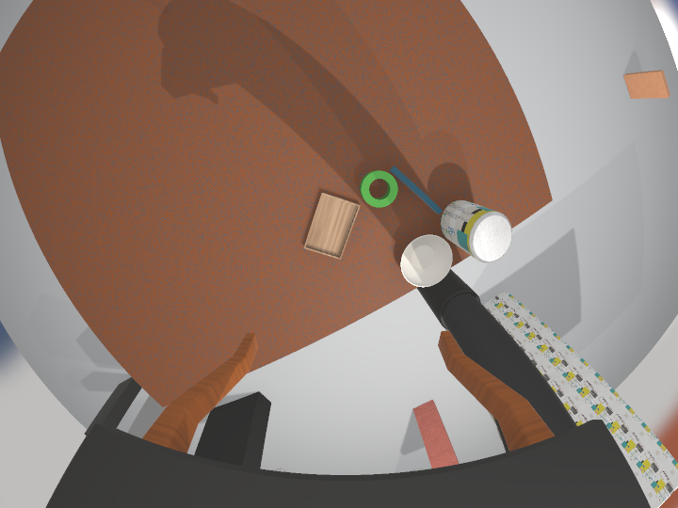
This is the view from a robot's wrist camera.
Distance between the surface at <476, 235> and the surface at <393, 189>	14 cm
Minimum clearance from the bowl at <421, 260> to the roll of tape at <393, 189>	7 cm
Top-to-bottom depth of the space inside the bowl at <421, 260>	2 cm
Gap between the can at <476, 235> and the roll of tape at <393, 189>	9 cm
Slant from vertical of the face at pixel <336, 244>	90 deg
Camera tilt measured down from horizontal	71 deg
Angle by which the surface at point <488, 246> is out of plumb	90 deg
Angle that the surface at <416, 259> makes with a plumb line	89 deg
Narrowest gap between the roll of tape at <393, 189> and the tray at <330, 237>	1 cm
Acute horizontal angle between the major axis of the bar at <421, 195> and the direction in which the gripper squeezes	40 deg
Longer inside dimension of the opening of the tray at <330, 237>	9 cm
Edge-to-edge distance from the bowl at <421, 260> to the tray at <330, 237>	9 cm
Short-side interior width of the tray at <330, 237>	6 cm
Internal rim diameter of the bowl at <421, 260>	9 cm
